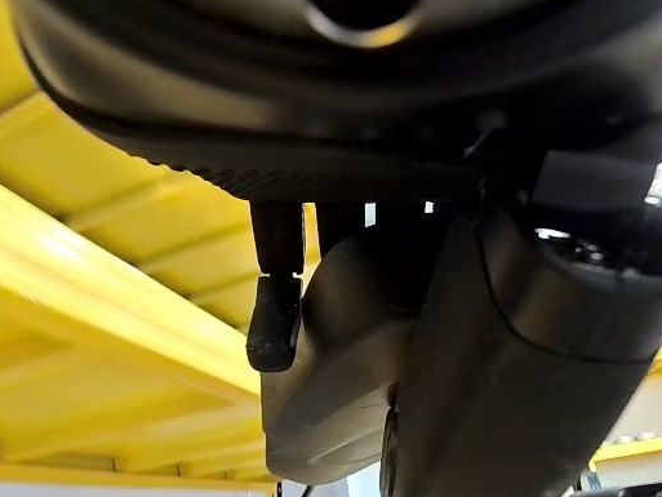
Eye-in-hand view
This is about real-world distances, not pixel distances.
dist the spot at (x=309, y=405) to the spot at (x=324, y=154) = 82 millimetres
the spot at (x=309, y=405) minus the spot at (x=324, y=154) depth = 53 millimetres
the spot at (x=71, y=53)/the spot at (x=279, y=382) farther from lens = The spot at (x=279, y=382)
